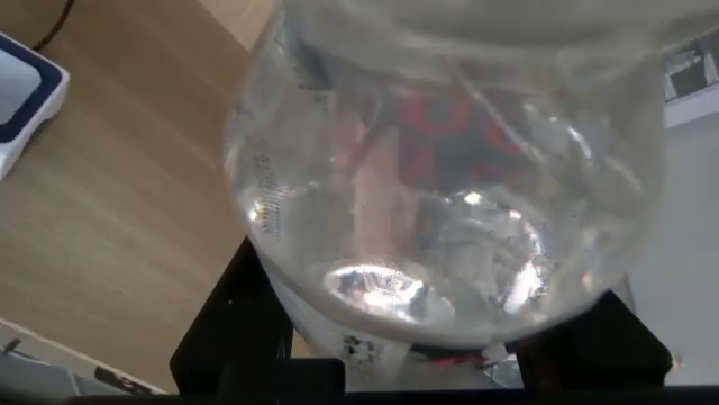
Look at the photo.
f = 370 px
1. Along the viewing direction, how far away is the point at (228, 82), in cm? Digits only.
61.4
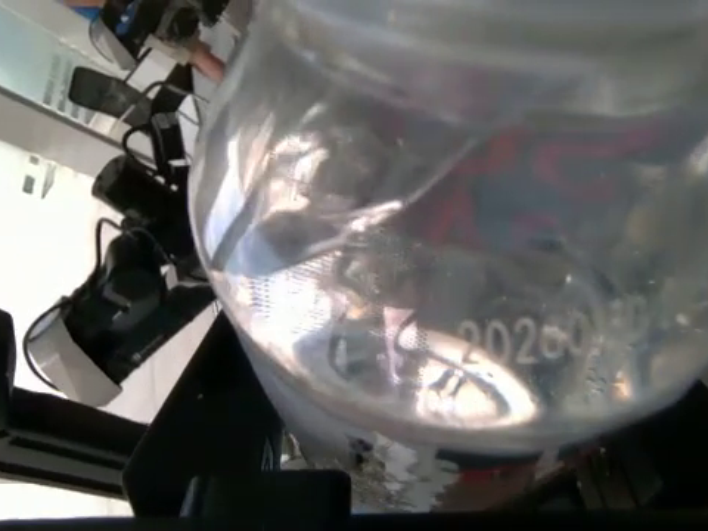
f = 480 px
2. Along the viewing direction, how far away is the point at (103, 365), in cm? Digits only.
51.5
